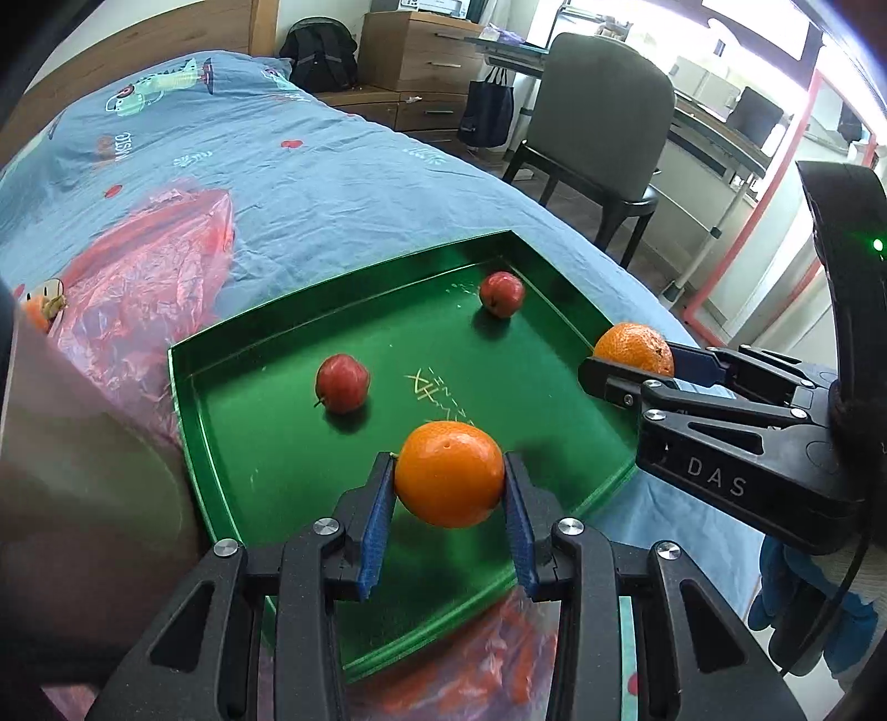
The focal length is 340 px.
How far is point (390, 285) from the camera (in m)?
0.26
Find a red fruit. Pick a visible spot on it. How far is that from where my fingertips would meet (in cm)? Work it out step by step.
Where the fingertips would meet: at (444, 462), depth ≈ 13.1 cm
Red fruit: at (343, 379), depth ≈ 18.1 cm
Ahead = object depth - fingertip depth = 18.1 - 13.1 = 5.0 cm
Right of the fingertips ≈ -5.6 cm
Down from the fingertips ≈ -3.2 cm
Straight-line distance = √(ahead² + right² + down²) = √(5.0² + (-5.6)² + (-3.2)²) = 8.2 cm
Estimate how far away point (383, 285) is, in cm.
25.3
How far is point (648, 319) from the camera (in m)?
0.29
